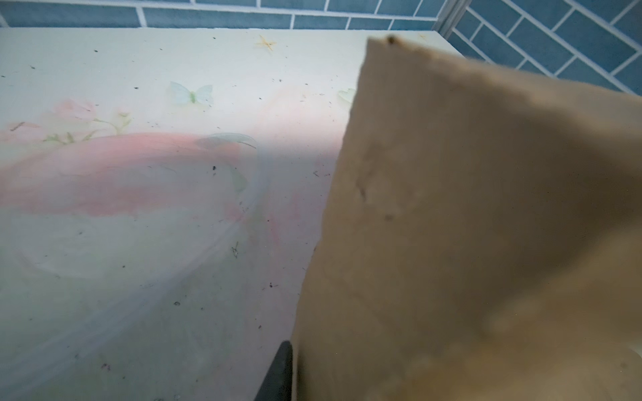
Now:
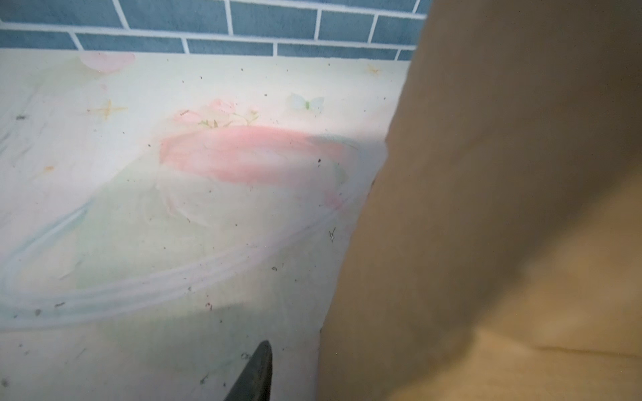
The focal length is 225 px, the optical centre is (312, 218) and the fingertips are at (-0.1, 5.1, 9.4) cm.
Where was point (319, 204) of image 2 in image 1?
[219, 220]
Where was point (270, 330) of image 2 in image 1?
[181, 367]
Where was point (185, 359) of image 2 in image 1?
out of view
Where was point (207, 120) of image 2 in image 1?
[55, 133]
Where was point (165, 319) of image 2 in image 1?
[54, 397]
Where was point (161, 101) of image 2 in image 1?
out of view
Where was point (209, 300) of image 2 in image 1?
[104, 361]
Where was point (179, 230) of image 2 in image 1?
[46, 291]
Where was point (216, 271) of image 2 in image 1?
[108, 327]
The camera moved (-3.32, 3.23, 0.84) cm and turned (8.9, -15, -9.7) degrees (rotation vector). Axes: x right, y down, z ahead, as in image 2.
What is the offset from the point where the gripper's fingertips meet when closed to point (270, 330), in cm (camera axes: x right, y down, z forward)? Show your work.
Match in image 1: (181, 367)
Lens distortion: small
Without the rotation = (181, 367) rotated by (-8.9, 15, 9.7) degrees = (217, 379)
Disparity in x = 217 − 270 = -53 px
Pixels from centre = 217 − 312 = -95 px
Depth = (focal length × move right − pixels from centre × move ahead) / disparity = (225 × (-3.32) − (-95) × 0.84) / (-53) = (-747 − (-79.8)) / (-53) = -667.2 / (-53) = 12.6 cm
Right of the camera ≈ -2.3 cm
Down from the camera ≈ 5.8 cm
Offset = (right, down, depth) − fingertips = (-2.3, 5.8, 12.6) − (-0.1, 5.1, 9.4) = (-2.2, 0.7, 3.2) cm
Between the fingers? no
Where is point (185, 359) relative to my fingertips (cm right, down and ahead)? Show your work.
Match in image 1: out of view, so can't triangulate
Depth by eye ≈ 11.8 cm
Right of the camera ≈ -6.7 cm
Down from the camera ≈ 6.9 cm
Offset = (right, down, depth) − fingertips = (-6.7, 6.9, 11.8) − (-0.1, 5.1, 9.4) = (-6.6, 1.8, 2.4) cm
Between the fingers? no
